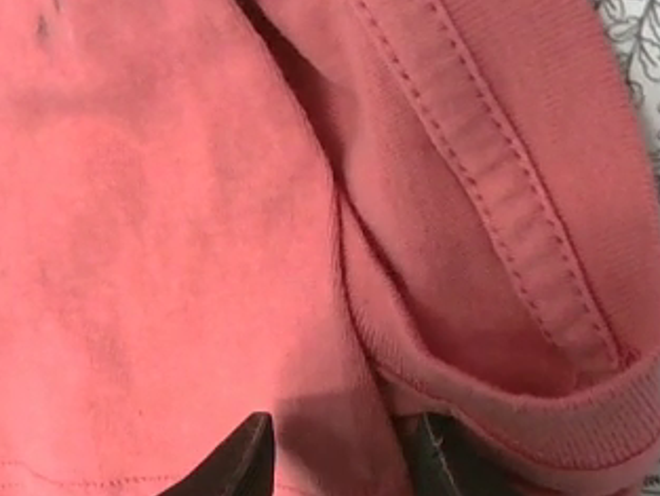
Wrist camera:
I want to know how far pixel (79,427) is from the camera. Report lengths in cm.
Pixel (79,427) sits about 19.2 cm away.
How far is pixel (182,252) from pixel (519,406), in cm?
About 7.3 cm apart.
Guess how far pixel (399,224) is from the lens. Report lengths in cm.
The depth is 13.1 cm.
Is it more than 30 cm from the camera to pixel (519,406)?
no
